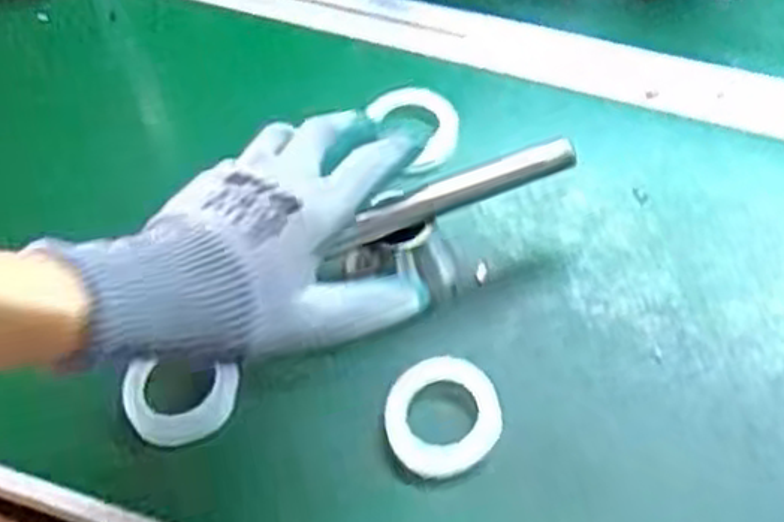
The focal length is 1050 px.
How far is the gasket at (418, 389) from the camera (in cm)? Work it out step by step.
Edges: (442, 356), (442, 483)
Real size: about 6.4 cm
Size in pixels = 483 - 356 = 127 px
Depth = focal length * real size / size in pixels = 1050 * 6.4 / 127 = 52.9 cm
